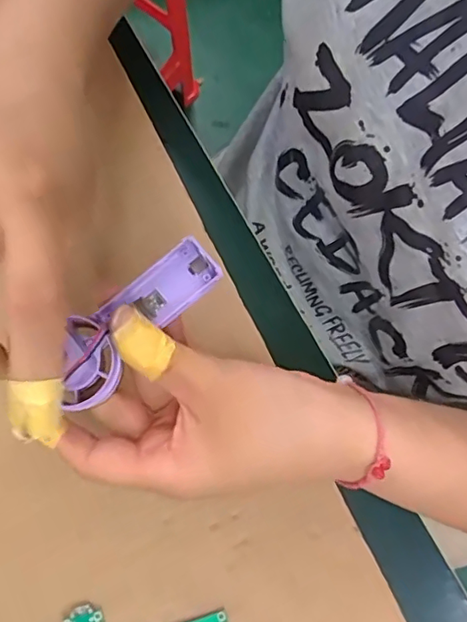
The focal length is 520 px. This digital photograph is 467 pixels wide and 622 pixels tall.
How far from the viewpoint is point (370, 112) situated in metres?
0.245

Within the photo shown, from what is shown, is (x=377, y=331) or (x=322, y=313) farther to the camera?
(x=322, y=313)

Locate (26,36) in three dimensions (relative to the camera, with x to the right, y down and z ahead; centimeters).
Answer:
(-8.6, -11.3, 20.7)

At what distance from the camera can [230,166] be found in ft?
1.391

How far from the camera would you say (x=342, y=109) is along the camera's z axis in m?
0.256

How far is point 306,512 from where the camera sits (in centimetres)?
27.0

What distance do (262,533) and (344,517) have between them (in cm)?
4.4

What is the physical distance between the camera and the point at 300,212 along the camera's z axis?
0.335m

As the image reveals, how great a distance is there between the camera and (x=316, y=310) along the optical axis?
35.8 cm

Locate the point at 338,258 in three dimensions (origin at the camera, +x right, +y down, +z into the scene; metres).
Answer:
(0.062, -0.032, 0.327)

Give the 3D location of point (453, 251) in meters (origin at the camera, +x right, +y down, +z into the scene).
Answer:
(0.089, -0.024, 0.226)

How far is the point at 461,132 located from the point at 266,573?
217mm

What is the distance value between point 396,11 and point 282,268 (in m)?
0.179

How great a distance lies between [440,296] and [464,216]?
4.2 cm

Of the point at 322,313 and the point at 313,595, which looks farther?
the point at 322,313

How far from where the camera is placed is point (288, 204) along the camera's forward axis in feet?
1.118

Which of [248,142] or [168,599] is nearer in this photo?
[168,599]

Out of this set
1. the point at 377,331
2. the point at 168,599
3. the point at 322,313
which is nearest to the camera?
the point at 168,599

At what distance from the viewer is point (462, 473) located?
239 millimetres

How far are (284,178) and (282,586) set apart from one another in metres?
0.233

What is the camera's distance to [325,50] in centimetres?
25.4

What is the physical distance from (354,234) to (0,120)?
0.184 metres

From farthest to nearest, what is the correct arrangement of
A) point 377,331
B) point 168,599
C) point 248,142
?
point 248,142, point 377,331, point 168,599
